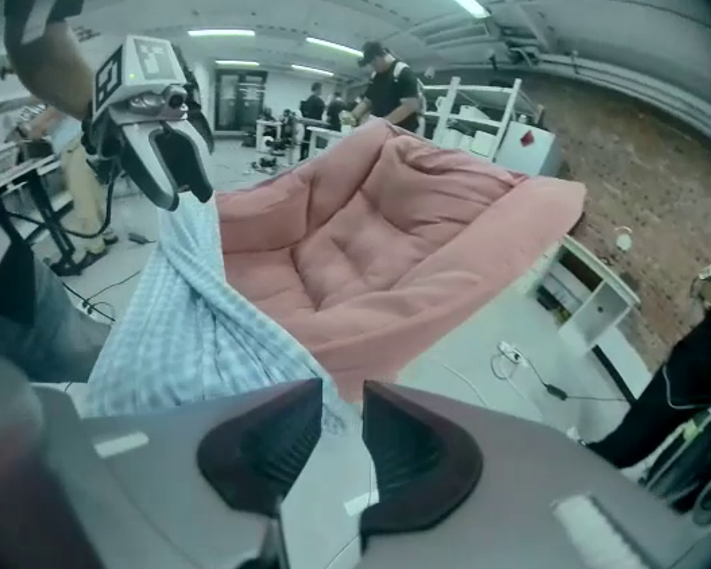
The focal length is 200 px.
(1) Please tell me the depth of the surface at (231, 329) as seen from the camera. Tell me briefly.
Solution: Seen from the camera, the surface at (231, 329) lies at a depth of 20.6 centimetres.
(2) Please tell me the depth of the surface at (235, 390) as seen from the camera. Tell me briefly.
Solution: Seen from the camera, the surface at (235, 390) lies at a depth of 16.2 centimetres.
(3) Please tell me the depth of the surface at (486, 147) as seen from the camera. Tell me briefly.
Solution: Seen from the camera, the surface at (486, 147) lies at a depth of 178.6 centimetres.
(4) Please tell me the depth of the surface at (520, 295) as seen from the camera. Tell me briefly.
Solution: Seen from the camera, the surface at (520, 295) lies at a depth of 164.2 centimetres.
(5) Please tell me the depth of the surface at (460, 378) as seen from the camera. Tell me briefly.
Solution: Seen from the camera, the surface at (460, 378) lies at a depth of 88.1 centimetres.
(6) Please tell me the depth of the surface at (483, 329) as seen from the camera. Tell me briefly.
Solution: Seen from the camera, the surface at (483, 329) lies at a depth of 117.4 centimetres.
